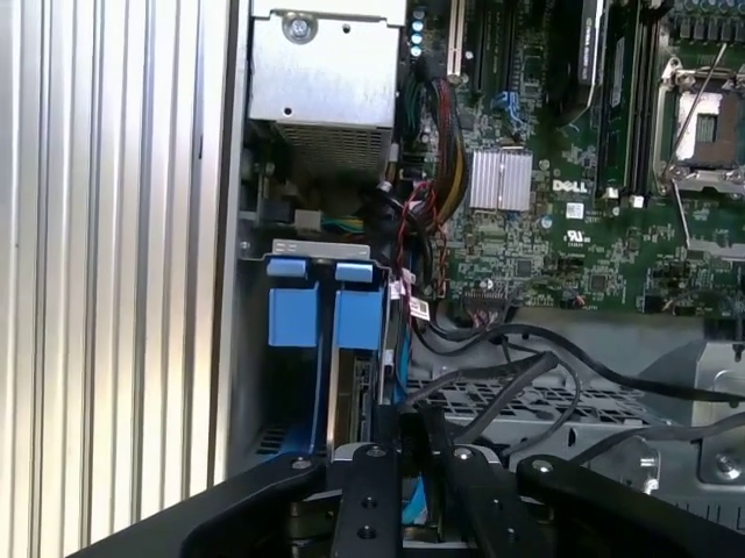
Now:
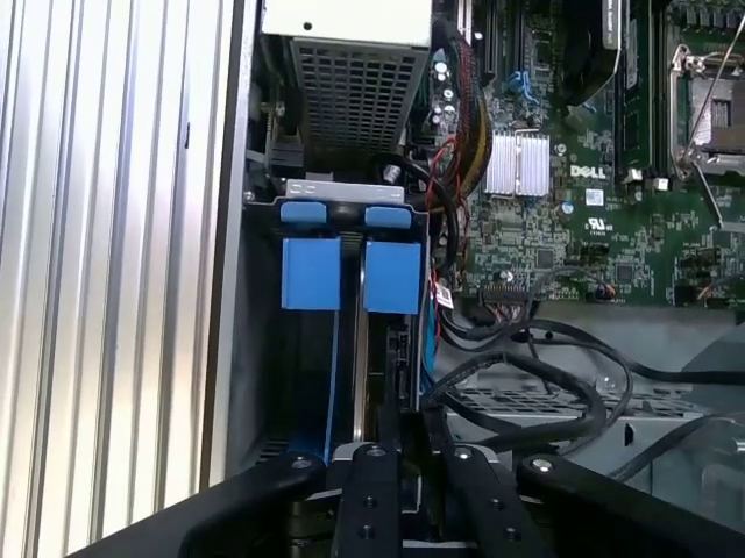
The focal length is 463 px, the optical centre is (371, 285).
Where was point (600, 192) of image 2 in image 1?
[580, 206]
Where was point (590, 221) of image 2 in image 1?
[569, 233]
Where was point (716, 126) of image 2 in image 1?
[700, 140]
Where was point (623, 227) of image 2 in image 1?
[600, 239]
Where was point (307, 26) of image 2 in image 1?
[288, 111]
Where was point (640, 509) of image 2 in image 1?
on the gripper
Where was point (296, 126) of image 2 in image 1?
[285, 177]
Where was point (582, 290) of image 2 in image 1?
[557, 297]
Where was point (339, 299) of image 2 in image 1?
[316, 336]
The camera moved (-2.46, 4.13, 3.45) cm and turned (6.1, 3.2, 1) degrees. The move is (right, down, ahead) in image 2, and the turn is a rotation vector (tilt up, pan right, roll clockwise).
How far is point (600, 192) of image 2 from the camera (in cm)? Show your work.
Match in image 1: (580, 206)
Lens distortion: small
With the camera's turn undone = (580, 206) rotated by (-6.1, -3.2, -1) degrees = (546, 254)
Shift in y = 254 − 192 = 62 px
Pixels from centre = 254 − 285 = -31 px
Depth = (focal length × move down − pixels from centre × move ahead) ÷ shift = (463 × 4.13 − (-31) × 3.45) ÷ 62 = (1912.19 − (-106.95)) ÷ 62 = 2019.14 ÷ 62 = 32.6 cm
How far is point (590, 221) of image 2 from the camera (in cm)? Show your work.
Match in image 1: (569, 233)
Lens distortion: small
With the camera's turn undone = (569, 233) rotated by (-6.1, -3.2, -1) degrees = (537, 280)
Shift in y = 280 − 221 = 59 px
Pixels from centre = 280 − 285 = -5 px
Depth = (focal length × move down − pixels from centre × move ahead) ÷ shift = (463 × 4.13 − (-5) × 3.45) ÷ 59 = (1912.19 − (-17.25)) ÷ 59 = 1929.44 ÷ 59 = 32.7 cm
